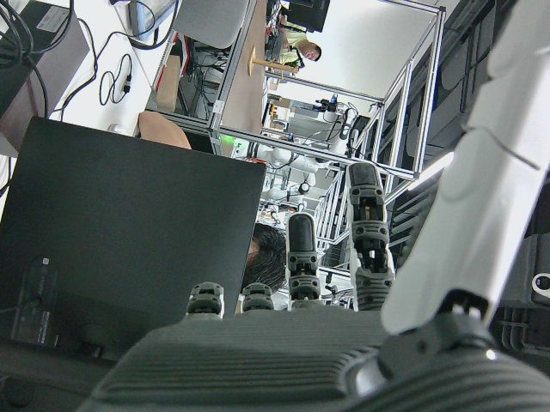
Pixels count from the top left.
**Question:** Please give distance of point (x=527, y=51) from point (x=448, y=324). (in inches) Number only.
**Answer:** 2.0

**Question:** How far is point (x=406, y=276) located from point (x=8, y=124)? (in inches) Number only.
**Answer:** 22.8

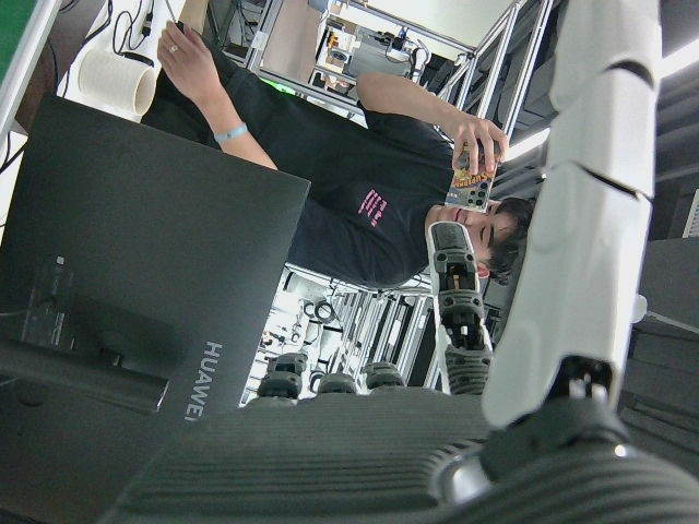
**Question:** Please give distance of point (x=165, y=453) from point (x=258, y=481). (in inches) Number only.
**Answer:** 0.8

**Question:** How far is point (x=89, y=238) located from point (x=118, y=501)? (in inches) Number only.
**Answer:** 22.2

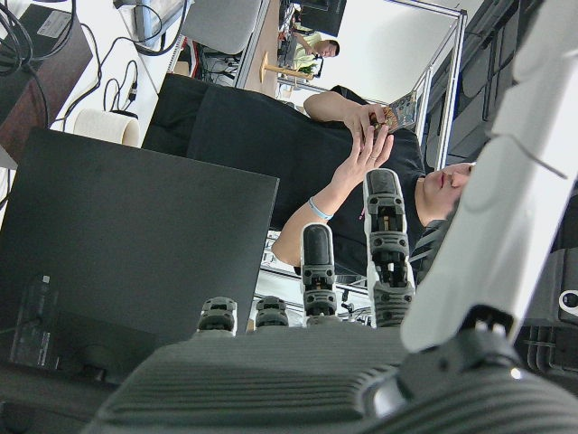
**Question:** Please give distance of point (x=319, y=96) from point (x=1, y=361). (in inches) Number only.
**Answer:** 41.7

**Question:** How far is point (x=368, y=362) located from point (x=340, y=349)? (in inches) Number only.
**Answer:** 0.3

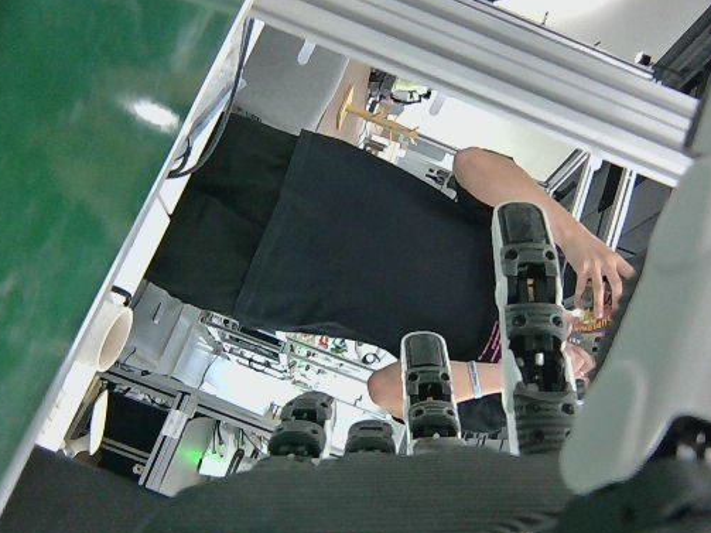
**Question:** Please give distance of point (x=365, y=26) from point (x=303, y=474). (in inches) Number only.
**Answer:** 17.5

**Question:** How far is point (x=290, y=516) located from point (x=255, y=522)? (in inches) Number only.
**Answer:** 0.2

